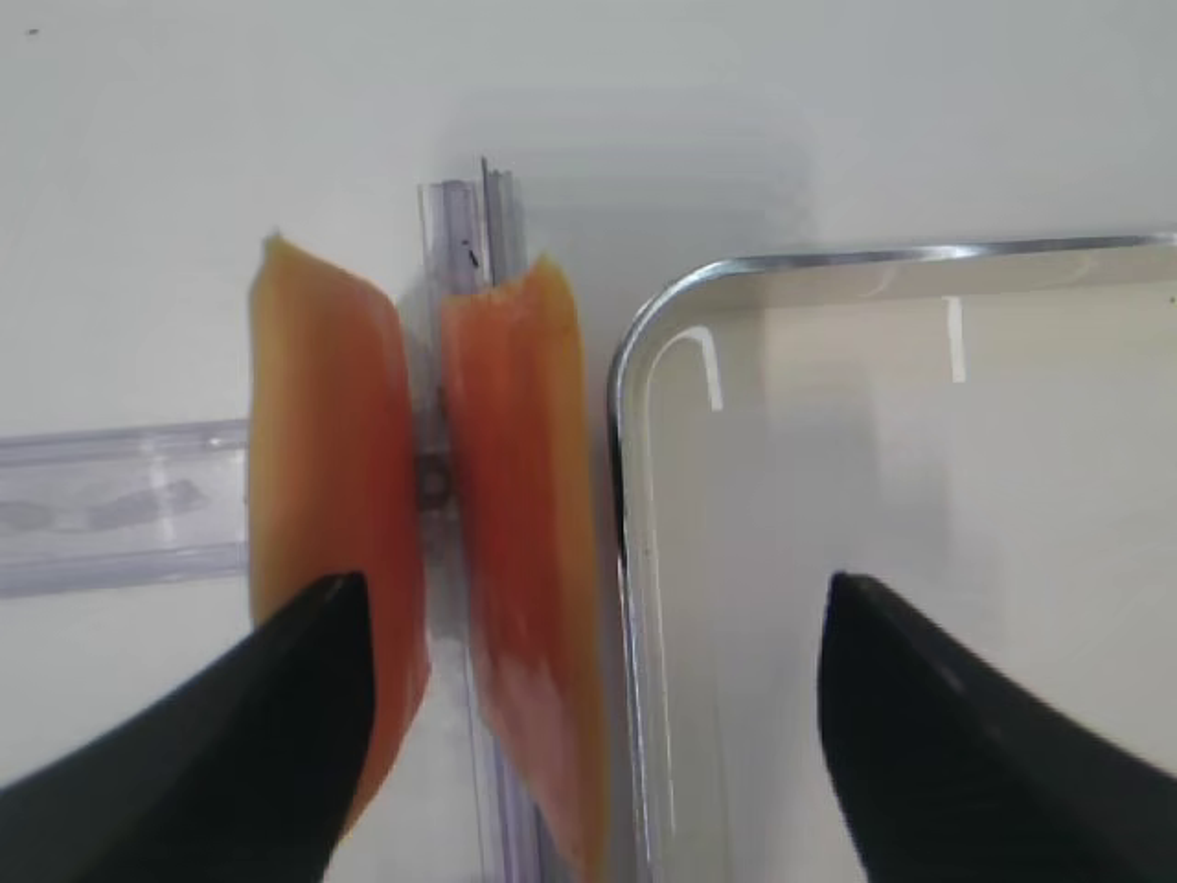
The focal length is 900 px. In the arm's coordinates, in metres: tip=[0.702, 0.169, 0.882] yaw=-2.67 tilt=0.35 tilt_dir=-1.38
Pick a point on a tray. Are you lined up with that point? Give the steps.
Tray: at (942, 422)
Spot straight below the gripper: (595, 603)
Offset right in the picture ≈ 0.097 m
Offset up in the picture ≈ 0.019 m
Picture right, in the arm's axes = (cos(yaw), sin(yaw)) = (cos(-2.67), sin(-2.67)) = (-0.891, -0.454)
Picture up, in the arm's axes = (-sin(yaw), cos(yaw)) = (0.454, -0.891)
Move = offset right × picture right + offset up × picture up = 0.097 × (-0.891, -0.454) + 0.019 × (0.454, -0.891) = (-0.078, -0.061) m
Target = tip + move = (0.702, 0.169) + (-0.078, -0.061) = (0.624, 0.108) m
Length of the move = √((-0.078)² + (-0.061)²) = 0.099 m
Lined up (within 0.02 m)? 0.099 ≥ 0.02, so no
